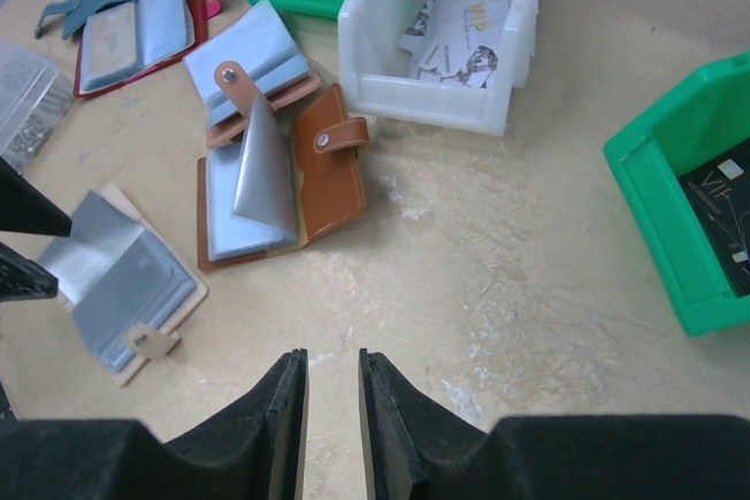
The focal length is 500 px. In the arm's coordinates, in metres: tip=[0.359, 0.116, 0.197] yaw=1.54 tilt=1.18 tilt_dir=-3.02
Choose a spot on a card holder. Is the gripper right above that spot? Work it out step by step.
Card holder: at (329, 133)
Going straight down, the gripper lands at: (433, 425)
Offset right in the picture ≈ -0.046 m
Offset up in the picture ≈ 0.185 m
Picture right, in the arm's axes = (cos(yaw), sin(yaw)) = (cos(1.54), sin(1.54)) = (0.031, 1.000)
Picture up, in the arm's axes = (-sin(yaw), cos(yaw)) = (-1.000, 0.031)
Move = offset right × picture right + offset up × picture up = -0.046 × (0.031, 1.000) + 0.185 × (-1.000, 0.031) = (-0.186, -0.040) m
Goal = tip + move = (0.359, 0.116) + (-0.186, -0.040) = (0.173, 0.076) m
Length of the move = √((-0.186)² + (-0.040)²) = 0.190 m
Lined up (within 0.02 m)? 0.190 ≥ 0.02, so no
